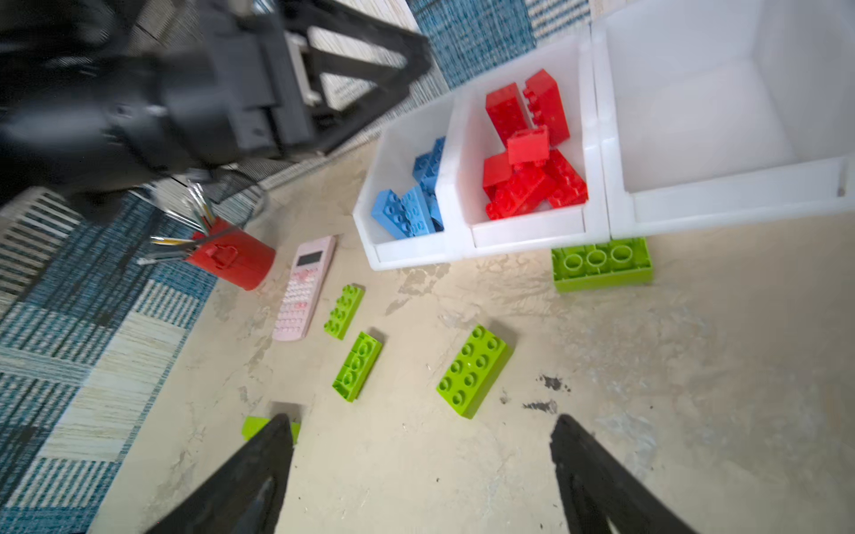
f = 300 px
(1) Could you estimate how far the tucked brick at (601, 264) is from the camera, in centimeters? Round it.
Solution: 22cm
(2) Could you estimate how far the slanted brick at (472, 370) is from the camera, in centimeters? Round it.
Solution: 24cm
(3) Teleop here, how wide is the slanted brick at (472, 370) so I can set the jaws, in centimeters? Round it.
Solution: 3cm
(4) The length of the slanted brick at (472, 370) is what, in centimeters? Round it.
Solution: 6cm
